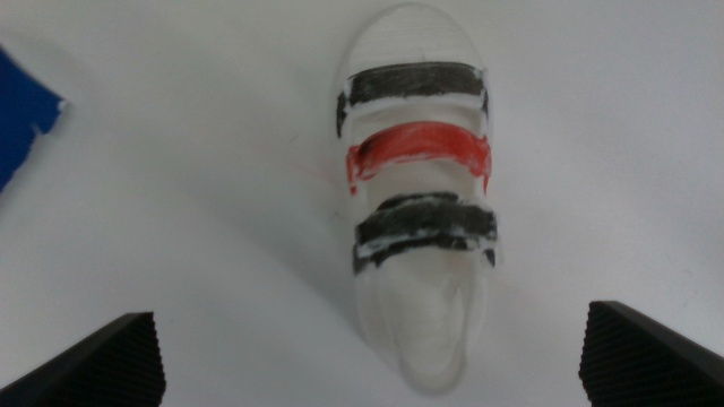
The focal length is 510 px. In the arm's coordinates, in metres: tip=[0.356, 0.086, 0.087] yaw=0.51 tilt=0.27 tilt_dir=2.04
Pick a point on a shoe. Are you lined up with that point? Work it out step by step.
Shoe: at (417, 215)
Spot straight below the gripper: (378, 297)
Error right in the picture ≈ 0.010 m
Error up in the picture ≈ 0.028 m
Picture right, in the arm's axes = (cos(yaw), sin(yaw)) = (cos(0.51), sin(0.51)) = (0.873, 0.488)
Picture up, in the arm's axes = (-sin(yaw), cos(yaw)) = (-0.488, 0.873)
Move = error right · picture right + error up · picture up = 0.010 · (0.873, 0.488) + 0.028 · (-0.488, 0.873) = (-0.005, 0.029) m
Target = tip + move = (0.356, 0.086) + (-0.005, 0.029) = (0.351, 0.115) m
Distance to move = √((-0.005)² + 0.029²) = 0.029 m
Lined up (within 0.02 m)? 0.029 ≥ 0.02, so no
